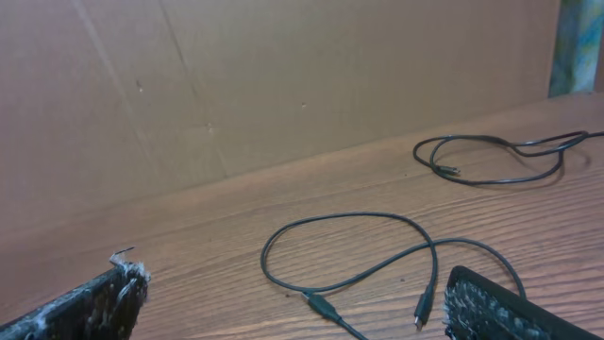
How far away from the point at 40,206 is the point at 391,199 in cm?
75.1

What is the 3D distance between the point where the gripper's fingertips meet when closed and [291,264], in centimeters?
28.4

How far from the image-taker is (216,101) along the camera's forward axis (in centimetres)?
58.4

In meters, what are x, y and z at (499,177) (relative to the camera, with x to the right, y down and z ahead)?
(0.270, 0.011, 0.410)

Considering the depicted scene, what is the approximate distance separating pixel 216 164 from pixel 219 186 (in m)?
0.050

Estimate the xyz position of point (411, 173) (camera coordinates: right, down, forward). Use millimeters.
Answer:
(174, 7, 475)

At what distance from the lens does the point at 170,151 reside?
627 mm

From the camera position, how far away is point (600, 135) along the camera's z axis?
431 mm

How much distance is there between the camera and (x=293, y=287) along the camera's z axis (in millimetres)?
330

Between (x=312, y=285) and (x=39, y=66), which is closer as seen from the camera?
(x=312, y=285)

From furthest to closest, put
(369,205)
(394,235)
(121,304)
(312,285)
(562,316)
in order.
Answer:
1. (369,205)
2. (394,235)
3. (312,285)
4. (562,316)
5. (121,304)

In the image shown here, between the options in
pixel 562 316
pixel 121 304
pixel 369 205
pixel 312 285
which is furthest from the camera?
pixel 369 205

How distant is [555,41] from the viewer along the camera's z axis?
544mm

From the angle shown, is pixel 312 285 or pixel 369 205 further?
pixel 369 205

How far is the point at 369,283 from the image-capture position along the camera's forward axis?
31.2 cm

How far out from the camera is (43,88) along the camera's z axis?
568 millimetres

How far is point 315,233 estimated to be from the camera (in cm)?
40.7

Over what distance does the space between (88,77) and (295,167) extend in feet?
1.381

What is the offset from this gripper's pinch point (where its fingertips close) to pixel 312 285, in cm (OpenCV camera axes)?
(1.5, 9.1, 23.4)

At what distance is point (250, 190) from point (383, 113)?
0.972 ft

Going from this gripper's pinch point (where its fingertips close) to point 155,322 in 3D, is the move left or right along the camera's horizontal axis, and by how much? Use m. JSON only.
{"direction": "left", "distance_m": 0.162}

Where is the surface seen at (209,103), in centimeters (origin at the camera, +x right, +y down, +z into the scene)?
(-17.3, -12.5, 58.6)

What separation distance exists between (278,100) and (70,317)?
54.6 centimetres

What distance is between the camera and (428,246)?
1.099 ft

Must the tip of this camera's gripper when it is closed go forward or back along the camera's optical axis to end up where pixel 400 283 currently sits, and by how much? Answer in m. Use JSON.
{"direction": "forward", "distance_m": 0.207}

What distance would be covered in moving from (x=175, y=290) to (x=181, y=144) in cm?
32.4

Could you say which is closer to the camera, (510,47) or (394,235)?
(394,235)
